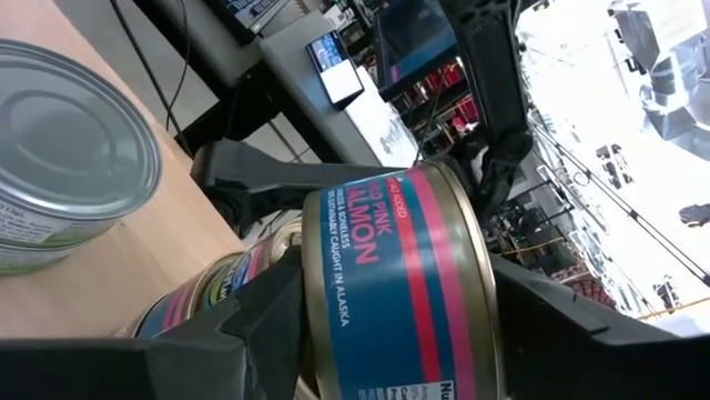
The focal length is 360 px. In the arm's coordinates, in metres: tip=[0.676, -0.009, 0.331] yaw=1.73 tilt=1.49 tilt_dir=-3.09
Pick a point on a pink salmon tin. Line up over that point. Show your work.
Pink salmon tin: pixel (394, 283)
Going straight down, the gripper lands at: (393, 263)
Gap right in the image ≈ -0.004 m
Gap up in the image ≈ -0.014 m
Image right, in the arm's axes = (cos(yaw), sin(yaw)) = (cos(1.73), sin(1.73)) = (-0.159, 0.987)
Image up, in the arm's axes = (-sin(yaw), cos(yaw)) = (-0.987, -0.159)
Move = gap right · image right + gap up · image up = -0.004 · (-0.159, 0.987) + (-0.014) · (-0.987, -0.159) = (0.014, -0.002) m
Target = tip + move = (0.676, -0.009) + (0.014, -0.002) = (0.690, -0.011) m
Length of the move = √(0.014² + (-0.002)²) = 0.014 m
Lined up before moving (within 0.02 m)? 0.014 < 0.02, so yes
